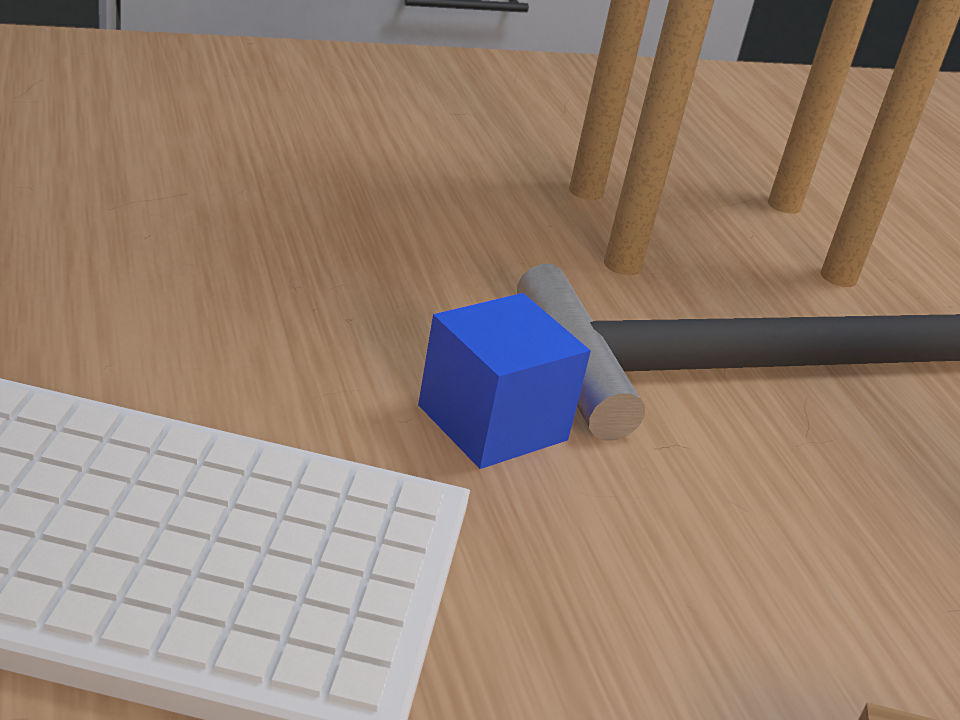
Camera-to-point at x=314, y=501 range? Answer in inches. Answer: 18.5 inches
Camera-to-point at x=65, y=521 range? Answer in inches. Answer: 17.3 inches
Camera-to-hammer near x=722, y=346 range? Answer in inches. Answer: 23.9 inches
Camera-to-block near x=502, y=378 range? Answer in inches. Answer: 19.8 inches
Camera-to-point at x=63, y=377 range? Answer in inches. Answer: 21.0 inches
Camera-to-point at x=928, y=274 range? Answer in inches. Answer: 29.5 inches
